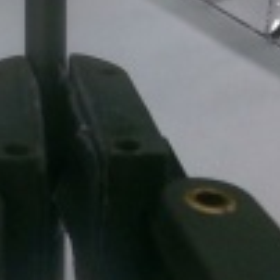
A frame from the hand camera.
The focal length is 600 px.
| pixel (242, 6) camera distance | 30.9 cm |
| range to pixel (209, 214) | 7.0 cm |
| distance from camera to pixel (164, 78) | 28.4 cm |
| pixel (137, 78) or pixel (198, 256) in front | pixel (198, 256) |
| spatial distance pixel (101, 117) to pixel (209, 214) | 2.3 cm |
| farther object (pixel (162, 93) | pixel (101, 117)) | pixel (162, 93) |
